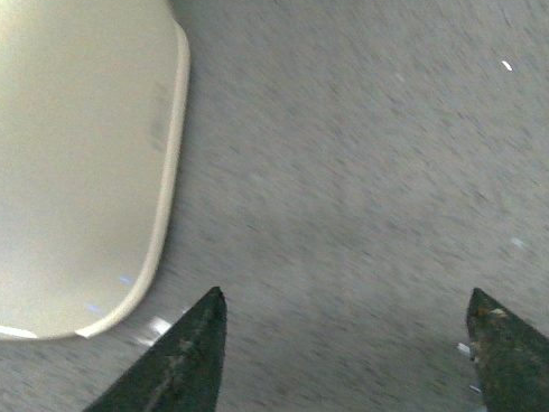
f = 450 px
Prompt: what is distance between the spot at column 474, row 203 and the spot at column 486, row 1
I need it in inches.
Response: About 7.6 inches apart.

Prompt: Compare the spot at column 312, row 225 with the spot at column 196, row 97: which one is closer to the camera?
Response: It looks like the spot at column 312, row 225 is nearer.

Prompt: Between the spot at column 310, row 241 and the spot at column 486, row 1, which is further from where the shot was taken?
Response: The spot at column 486, row 1 sits farther back.

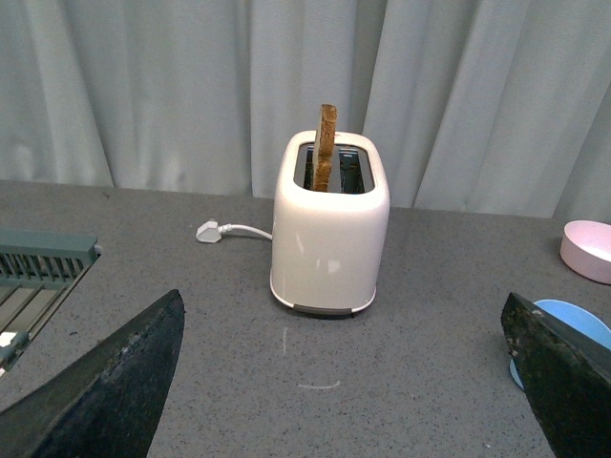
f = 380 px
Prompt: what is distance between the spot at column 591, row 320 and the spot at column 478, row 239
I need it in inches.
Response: About 10.9 inches apart.

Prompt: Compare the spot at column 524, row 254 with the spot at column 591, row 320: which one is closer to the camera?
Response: It looks like the spot at column 591, row 320 is nearer.

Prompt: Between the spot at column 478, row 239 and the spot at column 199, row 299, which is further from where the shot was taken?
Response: The spot at column 478, row 239 sits farther back.

